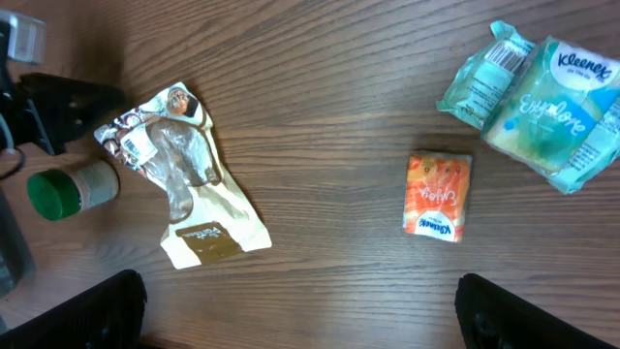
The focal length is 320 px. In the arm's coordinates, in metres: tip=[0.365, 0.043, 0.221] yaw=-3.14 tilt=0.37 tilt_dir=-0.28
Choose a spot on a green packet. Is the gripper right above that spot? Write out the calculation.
Green packet: at (485, 74)
Spot straight below the gripper: (393, 138)
Offset right in the image ≈ 0.066 m
Offset up in the image ≈ 0.060 m
Image right, in the arm's axes = (cos(yaw), sin(yaw)) = (cos(-3.14), sin(-3.14)) = (-1.000, -0.002)
Image up, in the arm's axes = (-sin(yaw), cos(yaw)) = (0.002, -1.000)
Move = offset right × image right + offset up × image up = 0.066 × (-1.000, -0.002) + 0.060 × (0.002, -1.000) = (-0.066, -0.060) m
Target = tip + move = (0.365, 0.043) + (-0.066, -0.060) = (0.299, -0.017) m
Length of the move = √((-0.066)² + (-0.060)²) = 0.089 m
Lined up (within 0.02 m)? 0.089 ≥ 0.02, so no
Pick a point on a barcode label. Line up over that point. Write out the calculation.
Barcode label: at (505, 56)
Spot straight below the gripper: (393, 138)
Offset right in the image ≈ 0.076 m
Offset up in the image ≈ 0.072 m
Image right, in the arm's axes = (cos(yaw), sin(yaw)) = (cos(-3.14), sin(-3.14)) = (-1.000, -0.002)
Image up, in the arm's axes = (-sin(yaw), cos(yaw)) = (0.002, -1.000)
Move = offset right × image right + offset up × image up = 0.076 × (-1.000, -0.002) + 0.072 × (0.002, -1.000) = (-0.076, -0.072) m
Target = tip + move = (0.365, 0.043) + (-0.076, -0.072) = (0.289, -0.029) m
Length of the move = √((-0.076)² + (-0.072)²) = 0.105 m
Lined up before moving (within 0.02 m)? 0.105 ≥ 0.02, so no
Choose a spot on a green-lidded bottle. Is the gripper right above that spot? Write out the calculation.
Green-lidded bottle: at (72, 188)
Spot straight below the gripper: (393, 138)
Offset right in the image ≈ -0.389 m
Offset up in the image ≈ -0.085 m
Image right, in the arm's axes = (cos(yaw), sin(yaw)) = (cos(-3.14), sin(-3.14)) = (-1.000, -0.002)
Image up, in the arm's axes = (-sin(yaw), cos(yaw)) = (0.002, -1.000)
Move = offset right × image right + offset up × image up = -0.389 × (-1.000, -0.002) + (-0.085) × (0.002, -1.000) = (0.389, 0.086) m
Target = tip + move = (0.365, 0.043) + (0.389, 0.086) = (0.754, 0.129) m
Length of the move = √(0.389² + 0.086²) = 0.398 m
Lined up (within 0.02 m)? 0.398 ≥ 0.02, so no
